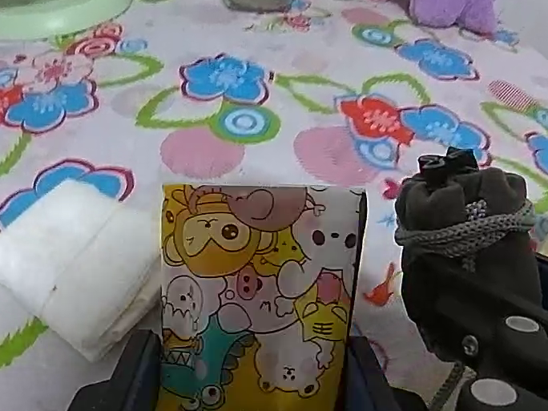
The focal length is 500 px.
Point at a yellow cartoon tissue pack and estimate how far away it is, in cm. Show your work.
Position in the image: (260, 269)
Edge pixels: (161, 327), (346, 338)
Size in the image = √((346 - 161)² + (338 - 327)²) = 185 px
Actual size ≈ 4.3 cm
Distance from the camera = focal length × actual size / size in the image = 500 × 4.3 / 185 = 11.6 cm
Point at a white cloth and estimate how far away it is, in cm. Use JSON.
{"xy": [78, 258], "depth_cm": 21.3}
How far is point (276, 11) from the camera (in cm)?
50.2
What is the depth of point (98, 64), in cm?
39.7
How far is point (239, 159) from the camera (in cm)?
31.1
